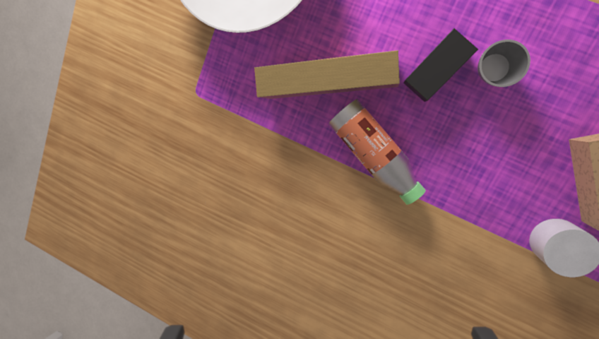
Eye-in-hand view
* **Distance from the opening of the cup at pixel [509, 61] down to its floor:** 0.04 metres
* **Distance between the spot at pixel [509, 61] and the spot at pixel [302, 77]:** 0.24 metres
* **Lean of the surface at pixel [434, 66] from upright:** 90 deg
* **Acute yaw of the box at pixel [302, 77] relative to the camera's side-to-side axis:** 4 deg
